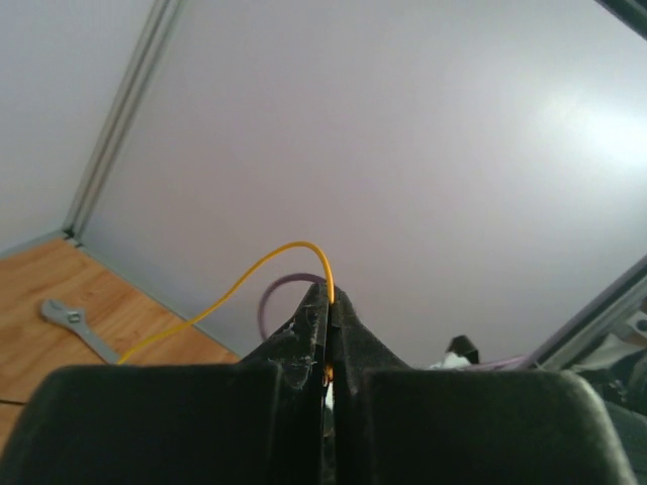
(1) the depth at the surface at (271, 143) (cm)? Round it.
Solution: Maybe 79 cm.
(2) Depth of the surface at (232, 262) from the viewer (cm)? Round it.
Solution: It's roughly 89 cm from the lens.
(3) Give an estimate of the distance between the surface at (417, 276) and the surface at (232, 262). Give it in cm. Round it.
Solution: Best guess: 41 cm.
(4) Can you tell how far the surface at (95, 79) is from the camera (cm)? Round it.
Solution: 70 cm.
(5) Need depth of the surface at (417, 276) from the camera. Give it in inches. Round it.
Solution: 33 in from the camera.
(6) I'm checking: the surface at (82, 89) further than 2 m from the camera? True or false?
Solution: False.
